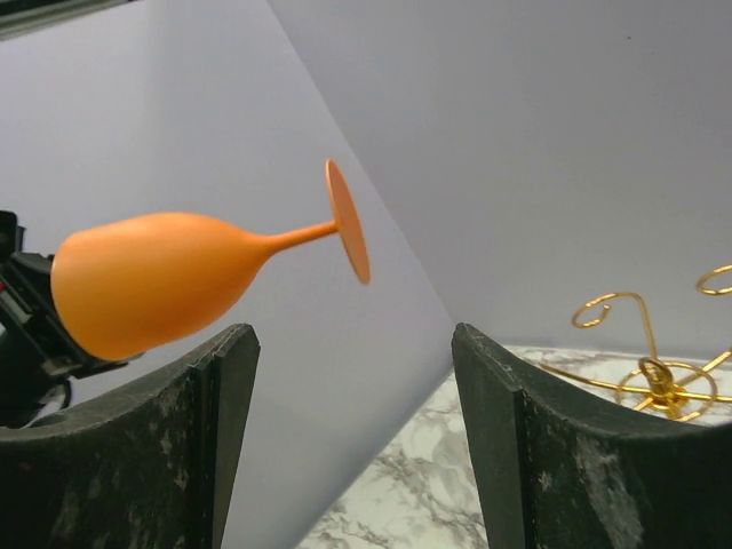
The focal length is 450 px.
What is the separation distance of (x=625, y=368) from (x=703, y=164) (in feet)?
1.205

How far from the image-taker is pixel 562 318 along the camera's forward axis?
0.852 meters

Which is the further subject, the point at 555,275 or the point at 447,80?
the point at 555,275

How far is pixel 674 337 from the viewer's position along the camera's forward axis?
0.709 m

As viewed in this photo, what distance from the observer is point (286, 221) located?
34.37 inches

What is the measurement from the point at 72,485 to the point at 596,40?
25.77 inches

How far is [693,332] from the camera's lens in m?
0.681

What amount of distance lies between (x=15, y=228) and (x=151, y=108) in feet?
1.578

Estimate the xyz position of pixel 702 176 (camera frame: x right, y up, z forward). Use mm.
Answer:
(412, 125, 548)

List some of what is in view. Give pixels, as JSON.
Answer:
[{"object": "orange glass", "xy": [154, 280]}]

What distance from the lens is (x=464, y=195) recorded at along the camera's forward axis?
83.4 cm

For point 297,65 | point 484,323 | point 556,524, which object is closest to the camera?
point 556,524

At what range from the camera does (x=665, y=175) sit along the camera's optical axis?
57.6 centimetres

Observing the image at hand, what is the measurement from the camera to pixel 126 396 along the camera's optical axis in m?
0.087

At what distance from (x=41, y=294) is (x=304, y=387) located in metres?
0.608

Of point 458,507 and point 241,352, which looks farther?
point 458,507

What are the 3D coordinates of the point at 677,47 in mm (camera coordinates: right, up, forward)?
(340, 254, 489)

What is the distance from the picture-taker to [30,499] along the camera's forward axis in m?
0.055
